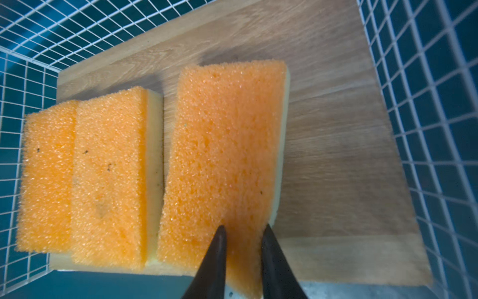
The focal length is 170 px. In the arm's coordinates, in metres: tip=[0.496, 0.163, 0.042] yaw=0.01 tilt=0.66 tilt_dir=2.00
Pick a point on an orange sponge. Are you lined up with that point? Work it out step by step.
Orange sponge: pixel (48, 132)
Going straight down, the gripper lands at: (240, 236)
Gap right in the image ~ -0.175 m
Gap up in the image ~ 0.062 m
Image right, in the arm's axes = (cos(yaw), sin(yaw)) = (cos(0.01), sin(0.01)) = (1.000, 0.010)
Image up, in the arm's axes = (-sin(yaw), cos(yaw)) = (-0.010, 1.000)
Move = gap right * image right + gap up * image up = -0.175 * (1.000, 0.010) + 0.062 * (-0.010, 1.000) = (-0.176, 0.060) m
Goal = tip + move = (0.496, 0.163) + (-0.176, 0.060) = (0.320, 0.223) m
Length of the move = sqrt((-0.176)**2 + 0.060**2) = 0.186 m
Lined up (within 0.02 m)? 0.186 >= 0.02, so no
